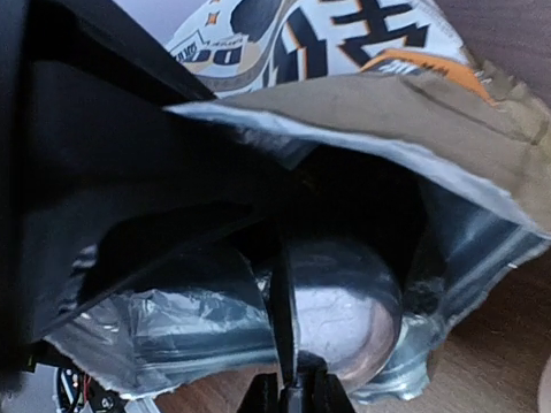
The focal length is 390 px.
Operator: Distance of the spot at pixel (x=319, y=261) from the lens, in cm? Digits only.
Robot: 10.3
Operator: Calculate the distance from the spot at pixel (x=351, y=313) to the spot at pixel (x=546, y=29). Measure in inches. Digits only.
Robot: 11.1
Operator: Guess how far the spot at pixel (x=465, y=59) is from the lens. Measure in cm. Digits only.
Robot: 12.6
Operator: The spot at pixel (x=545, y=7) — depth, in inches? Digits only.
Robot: 9.2
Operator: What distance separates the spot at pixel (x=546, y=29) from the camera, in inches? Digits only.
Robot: 9.0
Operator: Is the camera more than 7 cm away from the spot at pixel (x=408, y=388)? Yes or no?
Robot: yes
